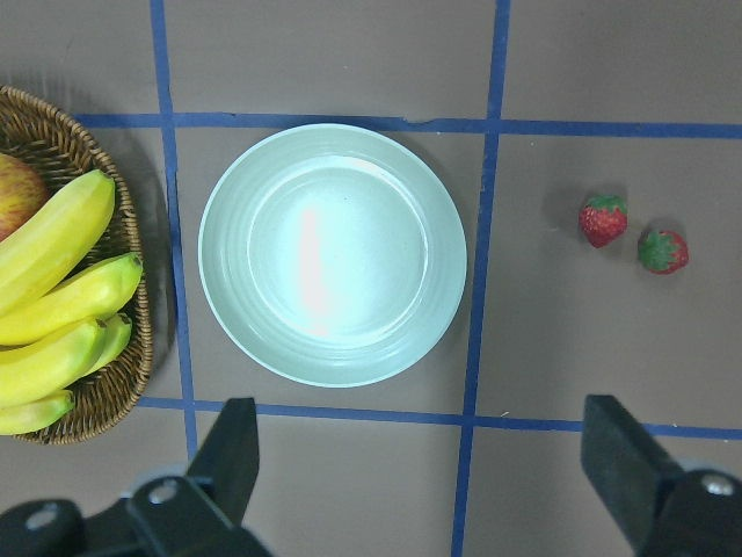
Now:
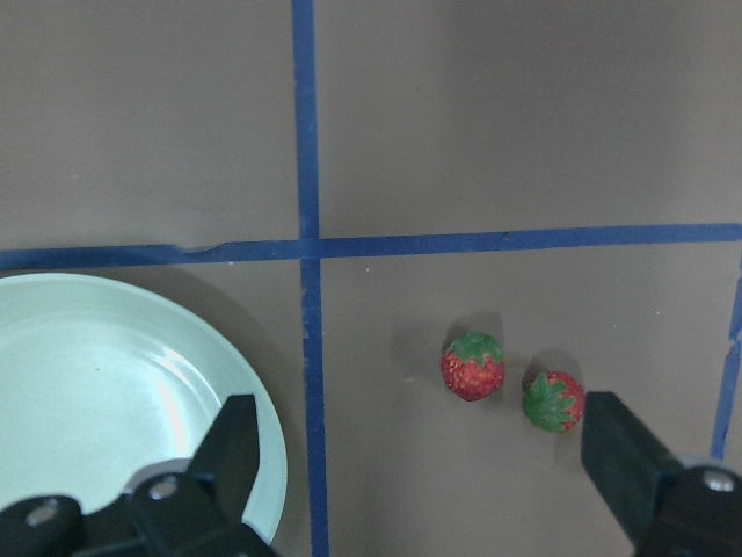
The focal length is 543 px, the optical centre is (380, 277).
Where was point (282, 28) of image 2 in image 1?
out of view
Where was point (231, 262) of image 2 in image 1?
[438, 132]
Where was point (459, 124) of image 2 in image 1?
[610, 39]
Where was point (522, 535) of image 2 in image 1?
[625, 363]
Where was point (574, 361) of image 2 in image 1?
[681, 228]
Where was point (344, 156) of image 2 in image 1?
[525, 60]
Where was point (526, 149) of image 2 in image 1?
[660, 59]
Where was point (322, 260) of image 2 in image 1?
[500, 135]
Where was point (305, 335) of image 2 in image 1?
[482, 189]
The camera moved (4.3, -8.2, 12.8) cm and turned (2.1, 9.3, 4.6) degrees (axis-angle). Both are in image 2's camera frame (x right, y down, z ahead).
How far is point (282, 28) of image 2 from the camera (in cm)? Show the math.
Match in image 1: out of view, so can't triangulate
Estimated depth ≈ 24.4 cm
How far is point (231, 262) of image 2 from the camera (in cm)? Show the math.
Match in image 1: (438, 132)
Lens distortion: small
With the camera's turn undone = (438, 132) rotated by (-2.1, -9.3, -4.6) degrees = (339, 153)
Parallax in y = 153 - 262 = -109 px
Pixels from centre = 153 - 277 = -124 px
Depth = (focal length * move down - pixels from centre * move ahead) / parallax = (543 * (-8.2) - (-124) * 12.8) / (-109) = (-4452.6 - (-1587.2)) / (-109) = -2865.4 / (-109) = 26.3 cm
